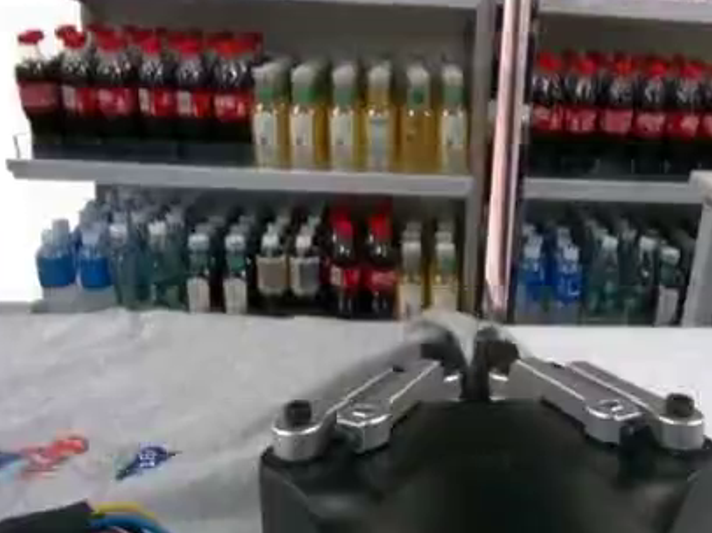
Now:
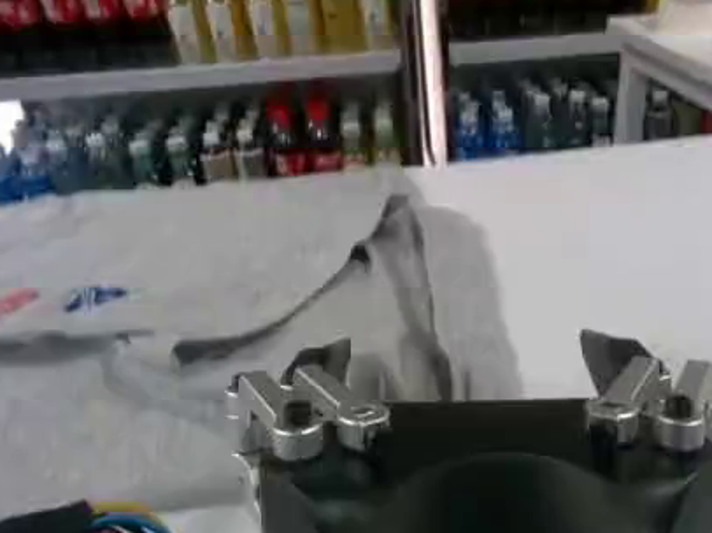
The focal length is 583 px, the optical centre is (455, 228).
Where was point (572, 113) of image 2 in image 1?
[640, 260]
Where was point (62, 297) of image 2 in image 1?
[114, 453]
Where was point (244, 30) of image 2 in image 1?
[323, 141]
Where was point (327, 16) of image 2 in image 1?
[404, 137]
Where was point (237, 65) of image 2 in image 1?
[310, 173]
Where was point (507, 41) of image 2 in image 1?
[581, 180]
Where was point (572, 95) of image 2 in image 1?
[642, 242]
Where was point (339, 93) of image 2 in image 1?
[405, 212]
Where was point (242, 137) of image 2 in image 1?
[301, 244]
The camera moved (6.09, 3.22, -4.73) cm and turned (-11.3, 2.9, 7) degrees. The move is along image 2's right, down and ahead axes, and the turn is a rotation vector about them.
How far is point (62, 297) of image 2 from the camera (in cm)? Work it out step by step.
Match in image 1: (114, 453)
Lens distortion: small
Corrected for the turn = (114, 453) rotated by (11.3, -2.9, -7) degrees = (118, 373)
Parallax in y = 373 - 297 = 76 px
Pixels from centre = 373 - 228 = 145 px
Depth = (focal length × move down - pixels from centre × move ahead) / parallax = (583 × 3.22 - 145 × (-4.73)) / 76 = (1877.26 - (-685.85)) / 76 = 2563.11 / 76 = 33.7 cm
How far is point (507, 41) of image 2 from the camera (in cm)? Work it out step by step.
Match in image 1: (581, 180)
Lens distortion: small
Corrected for the turn = (581, 180) rotated by (11.3, -2.9, -7) degrees = (541, 48)
Parallax in x = 541 - 507 = 34 px
Pixels from centre = 541 - 455 = 86 px
Depth = (focal length × move right - pixels from centre × move ahead) / parallax = (583 × 6.09 - 86 × (-4.73)) / 34 = (3550.47 - (-406.78)) / 34 = 3957.25 / 34 = 116.4 cm
